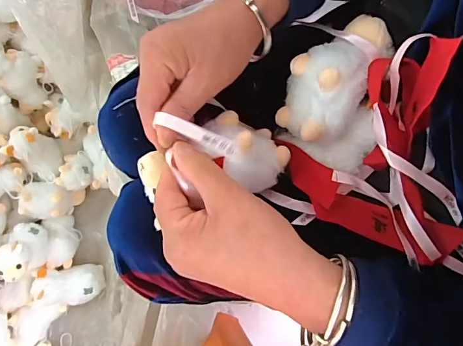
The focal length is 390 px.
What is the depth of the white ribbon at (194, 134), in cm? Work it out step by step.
Opposite edges: (153, 118), (232, 152)
Physical size ≈ 6.1 cm
Size in the image = √((232 - 153)² + (152 - 118)²) = 86 px
Depth = focal length · physical size / size in the image = 390 · 6.1 / 86 = 27.7 cm
